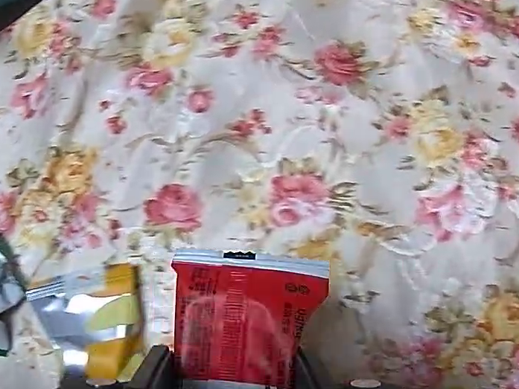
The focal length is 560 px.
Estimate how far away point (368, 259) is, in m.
0.228
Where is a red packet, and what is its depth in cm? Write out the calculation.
Position in the image: (242, 309)
Opposite edges: (175, 311), (304, 324)
Size in the image = √((304 - 175)² + (324 - 311)²) = 130 px
Real size ≈ 3.3 cm
Depth = focal length × real size / size in the image = 560 × 3.3 / 130 = 14.2 cm
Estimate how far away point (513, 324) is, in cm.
21.3
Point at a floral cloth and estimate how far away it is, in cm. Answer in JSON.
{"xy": [498, 175], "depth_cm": 22.9}
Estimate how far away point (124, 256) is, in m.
0.245
